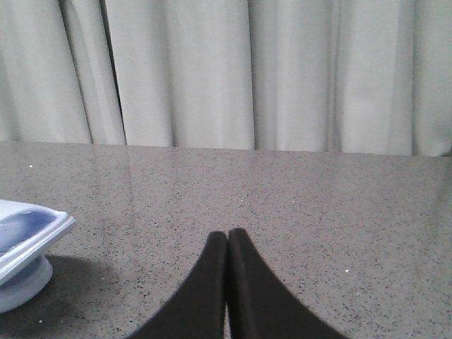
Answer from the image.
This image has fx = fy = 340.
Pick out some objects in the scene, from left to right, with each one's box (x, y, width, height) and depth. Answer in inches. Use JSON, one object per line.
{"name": "white curtain", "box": [0, 0, 452, 155], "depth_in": 23.7}
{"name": "white plastic container", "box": [0, 200, 76, 114], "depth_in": 12.7}

